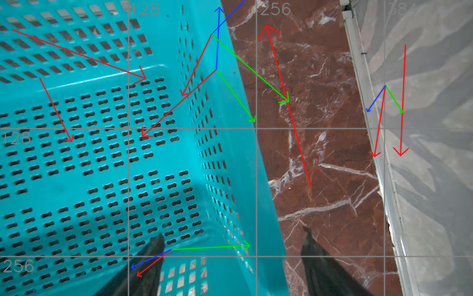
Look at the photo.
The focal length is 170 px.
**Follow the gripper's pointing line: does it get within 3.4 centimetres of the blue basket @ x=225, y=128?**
no

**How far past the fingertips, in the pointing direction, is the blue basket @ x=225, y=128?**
1.0 centimetres

